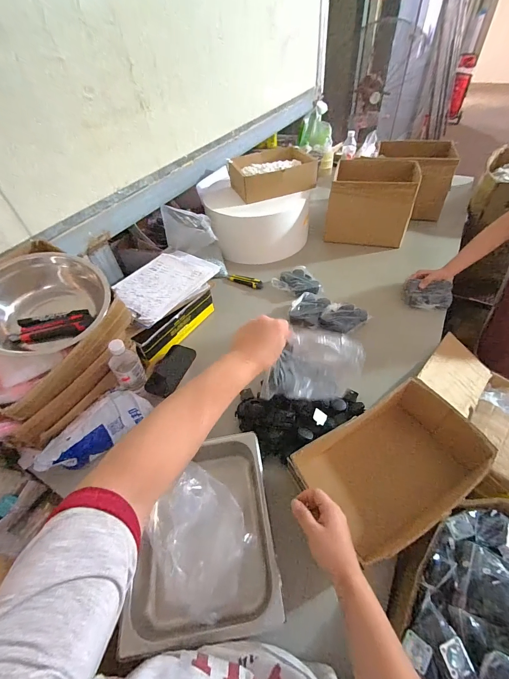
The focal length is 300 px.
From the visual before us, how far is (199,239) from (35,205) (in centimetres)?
49.8

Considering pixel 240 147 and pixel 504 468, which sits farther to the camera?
pixel 240 147

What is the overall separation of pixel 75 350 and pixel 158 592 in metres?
0.474

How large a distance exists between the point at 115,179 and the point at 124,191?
1.73 inches

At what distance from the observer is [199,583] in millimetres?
516

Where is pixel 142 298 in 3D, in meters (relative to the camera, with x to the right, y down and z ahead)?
(-0.334, -0.123, 0.889)

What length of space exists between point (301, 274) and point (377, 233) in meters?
0.367

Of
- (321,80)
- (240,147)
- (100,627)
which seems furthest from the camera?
(321,80)

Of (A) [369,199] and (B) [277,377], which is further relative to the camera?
(A) [369,199]

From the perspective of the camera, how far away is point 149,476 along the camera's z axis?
31.4cm

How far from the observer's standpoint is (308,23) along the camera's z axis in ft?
4.888

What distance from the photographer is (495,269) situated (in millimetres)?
1187

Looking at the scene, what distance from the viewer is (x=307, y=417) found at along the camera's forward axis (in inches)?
27.38

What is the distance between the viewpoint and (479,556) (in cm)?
47.7

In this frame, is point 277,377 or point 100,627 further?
point 277,377

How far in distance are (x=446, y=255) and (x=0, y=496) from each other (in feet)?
5.011

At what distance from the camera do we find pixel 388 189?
1099 millimetres

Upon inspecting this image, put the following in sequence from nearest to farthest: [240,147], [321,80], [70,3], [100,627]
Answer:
[100,627], [70,3], [240,147], [321,80]

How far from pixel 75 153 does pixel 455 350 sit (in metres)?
1.173

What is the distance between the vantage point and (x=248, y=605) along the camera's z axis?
530 mm

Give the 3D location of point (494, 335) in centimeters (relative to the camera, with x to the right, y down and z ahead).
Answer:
(96.0, -1.6, 119.5)

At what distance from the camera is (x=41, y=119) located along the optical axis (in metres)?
0.683

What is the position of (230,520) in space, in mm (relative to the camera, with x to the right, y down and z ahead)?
(-46, 340, 561)
